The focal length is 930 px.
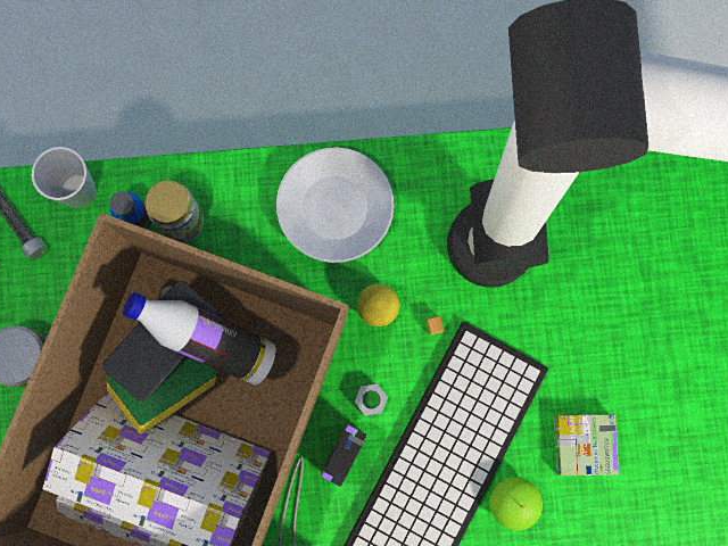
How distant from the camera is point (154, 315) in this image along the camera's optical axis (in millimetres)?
1063

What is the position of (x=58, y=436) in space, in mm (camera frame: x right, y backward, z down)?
(-392, -1183, 209)

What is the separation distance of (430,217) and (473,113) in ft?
2.702

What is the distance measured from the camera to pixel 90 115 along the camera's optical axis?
2.008m

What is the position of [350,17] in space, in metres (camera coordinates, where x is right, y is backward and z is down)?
(-0.029, -2.066, -0.568)

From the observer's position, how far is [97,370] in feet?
4.032

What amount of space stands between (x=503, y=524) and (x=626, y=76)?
2.353ft

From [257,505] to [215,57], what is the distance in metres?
1.152

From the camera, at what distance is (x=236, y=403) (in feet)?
4.036

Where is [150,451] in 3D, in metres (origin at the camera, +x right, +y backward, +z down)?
(-0.254, -1.102, 0.212)

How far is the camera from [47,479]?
105.4 centimetres

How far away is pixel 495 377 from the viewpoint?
1239 millimetres

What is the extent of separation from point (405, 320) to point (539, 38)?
0.666 meters

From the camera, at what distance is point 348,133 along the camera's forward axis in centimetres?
202.6

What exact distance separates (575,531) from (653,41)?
1.268 meters

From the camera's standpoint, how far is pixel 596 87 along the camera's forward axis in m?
0.618

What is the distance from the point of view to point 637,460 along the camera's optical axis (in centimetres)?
124.4

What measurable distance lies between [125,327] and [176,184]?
219 mm
